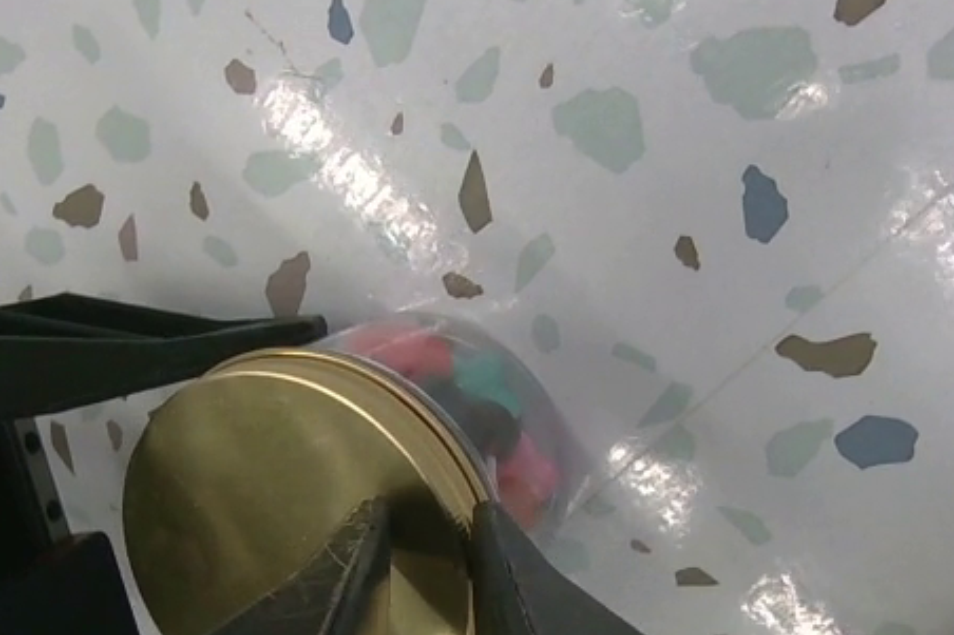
Measure the sideways offset of the gold lid located at (262, 452) from the jaws.
Left: 32 mm

tcp to the gold lid located at (262, 452) along the approach axis, how far
15 mm

